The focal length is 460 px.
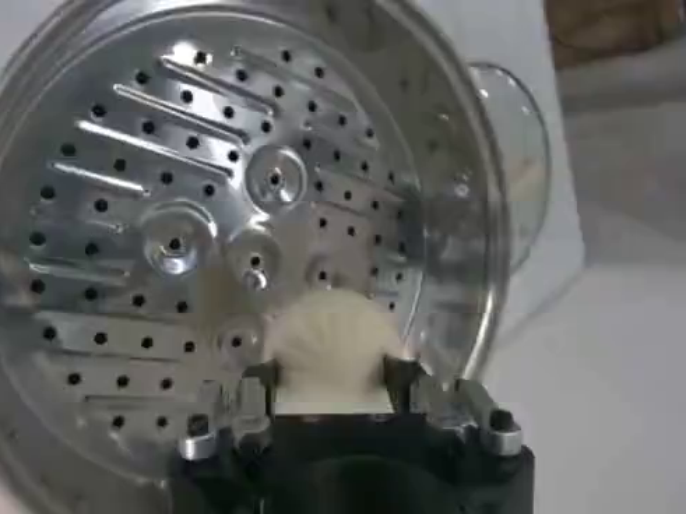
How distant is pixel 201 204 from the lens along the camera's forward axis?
254mm

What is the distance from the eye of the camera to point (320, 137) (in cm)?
29.8

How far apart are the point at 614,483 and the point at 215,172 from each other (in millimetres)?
469

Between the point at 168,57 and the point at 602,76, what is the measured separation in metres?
1.431

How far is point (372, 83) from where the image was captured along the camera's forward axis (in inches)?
11.97

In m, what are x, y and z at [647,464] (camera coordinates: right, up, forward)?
(0.296, -0.202, 0.457)

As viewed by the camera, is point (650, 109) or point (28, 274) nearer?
point (28, 274)

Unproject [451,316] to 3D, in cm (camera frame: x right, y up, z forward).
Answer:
(7.8, -4.3, 33.3)

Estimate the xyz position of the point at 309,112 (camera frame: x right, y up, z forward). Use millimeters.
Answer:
(-22, 92, 292)

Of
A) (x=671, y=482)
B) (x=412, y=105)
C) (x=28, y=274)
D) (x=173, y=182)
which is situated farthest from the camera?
(x=671, y=482)

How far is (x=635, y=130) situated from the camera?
4.027 ft

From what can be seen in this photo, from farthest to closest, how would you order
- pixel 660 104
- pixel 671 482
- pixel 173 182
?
pixel 660 104 → pixel 671 482 → pixel 173 182

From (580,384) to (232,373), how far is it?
0.470m

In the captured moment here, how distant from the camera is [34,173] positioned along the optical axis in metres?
0.203

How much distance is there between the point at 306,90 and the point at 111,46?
0.380ft

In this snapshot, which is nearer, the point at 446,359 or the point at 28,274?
the point at 28,274

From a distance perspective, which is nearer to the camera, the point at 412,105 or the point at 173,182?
the point at 173,182

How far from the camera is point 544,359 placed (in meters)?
0.629

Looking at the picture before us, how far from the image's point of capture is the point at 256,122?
270mm

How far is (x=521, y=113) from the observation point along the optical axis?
0.651 meters

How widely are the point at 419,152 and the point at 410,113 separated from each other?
0.101 feet

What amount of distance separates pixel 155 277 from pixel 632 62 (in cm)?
146.8

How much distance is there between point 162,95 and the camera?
237mm
